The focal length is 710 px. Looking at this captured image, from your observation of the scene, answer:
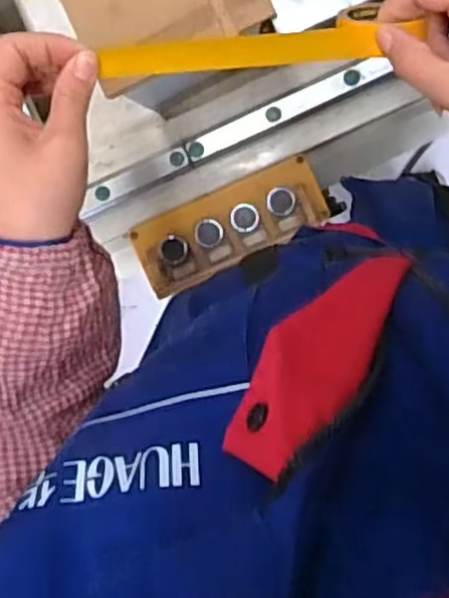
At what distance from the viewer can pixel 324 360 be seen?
280 millimetres

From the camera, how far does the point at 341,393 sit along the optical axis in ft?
0.875

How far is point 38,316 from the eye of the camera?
35.8 centimetres

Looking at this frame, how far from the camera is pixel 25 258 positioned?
1.146 ft

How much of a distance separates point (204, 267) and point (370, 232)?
0.211 m

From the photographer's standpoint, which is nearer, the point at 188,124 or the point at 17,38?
the point at 17,38

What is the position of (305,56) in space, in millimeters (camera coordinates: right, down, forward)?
(44, -132, 373)

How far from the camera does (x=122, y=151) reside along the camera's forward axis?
69.1 cm

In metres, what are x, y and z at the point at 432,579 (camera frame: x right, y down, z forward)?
(0.062, 0.084, 0.221)

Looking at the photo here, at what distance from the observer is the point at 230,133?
66.3cm

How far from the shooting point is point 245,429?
0.909 ft

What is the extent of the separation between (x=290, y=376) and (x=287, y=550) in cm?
7.1

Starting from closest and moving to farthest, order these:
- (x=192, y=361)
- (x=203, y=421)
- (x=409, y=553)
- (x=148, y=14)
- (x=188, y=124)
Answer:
(x=409, y=553)
(x=203, y=421)
(x=192, y=361)
(x=148, y=14)
(x=188, y=124)

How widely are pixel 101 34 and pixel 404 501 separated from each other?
15.27 inches

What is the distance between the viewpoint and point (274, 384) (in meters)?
0.277

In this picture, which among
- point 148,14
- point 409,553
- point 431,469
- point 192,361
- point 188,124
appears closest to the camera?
point 409,553

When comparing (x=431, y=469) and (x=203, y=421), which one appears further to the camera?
(x=203, y=421)

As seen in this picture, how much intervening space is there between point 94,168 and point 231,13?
26.3 cm

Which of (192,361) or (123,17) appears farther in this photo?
(123,17)

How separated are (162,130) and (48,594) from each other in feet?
1.671

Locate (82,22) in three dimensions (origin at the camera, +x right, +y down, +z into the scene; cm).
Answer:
(-10.3, -20.0, 49.4)

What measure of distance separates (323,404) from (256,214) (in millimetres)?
438

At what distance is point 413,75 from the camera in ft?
1.122
